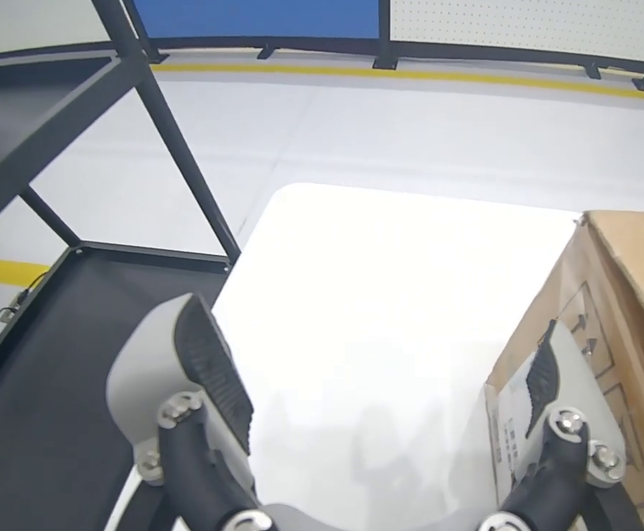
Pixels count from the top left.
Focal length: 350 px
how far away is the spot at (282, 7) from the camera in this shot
209.0cm
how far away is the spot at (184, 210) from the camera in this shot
145.5cm
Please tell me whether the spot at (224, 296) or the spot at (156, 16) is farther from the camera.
the spot at (156, 16)
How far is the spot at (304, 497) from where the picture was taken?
21.0cm
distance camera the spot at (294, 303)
31.0cm
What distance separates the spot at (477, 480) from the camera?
19.7cm
